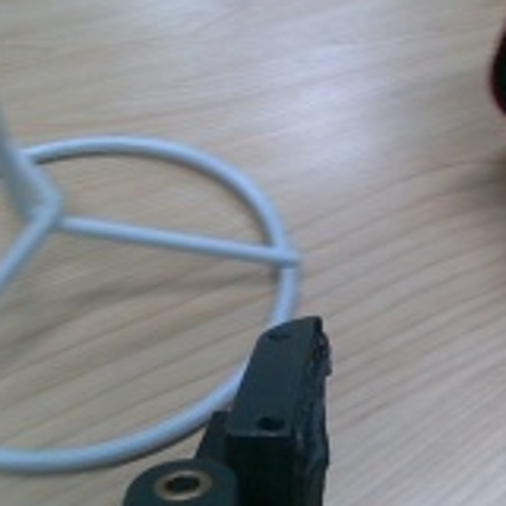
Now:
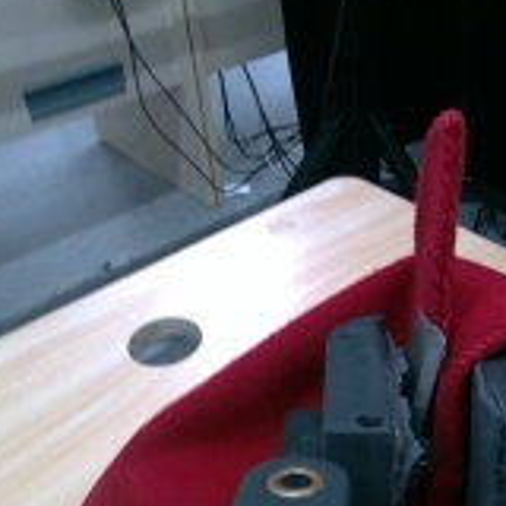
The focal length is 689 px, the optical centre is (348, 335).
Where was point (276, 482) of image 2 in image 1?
on the gripper
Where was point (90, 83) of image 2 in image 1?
out of view
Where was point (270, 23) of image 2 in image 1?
out of view
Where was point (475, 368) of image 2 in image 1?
on the gripper
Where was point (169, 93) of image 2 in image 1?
out of view
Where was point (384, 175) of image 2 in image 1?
out of view
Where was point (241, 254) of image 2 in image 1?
out of view
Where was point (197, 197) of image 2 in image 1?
out of view
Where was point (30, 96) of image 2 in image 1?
out of view
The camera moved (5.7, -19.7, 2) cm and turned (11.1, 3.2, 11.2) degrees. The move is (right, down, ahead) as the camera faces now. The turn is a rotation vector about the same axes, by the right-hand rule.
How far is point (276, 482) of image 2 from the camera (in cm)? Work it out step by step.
In image 1: it moves with the camera, so can't triangulate
Estimated depth ≈ 7.2 cm
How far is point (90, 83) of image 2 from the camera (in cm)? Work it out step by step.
In image 1: out of view, so can't triangulate
Estimated depth ≈ 135.3 cm
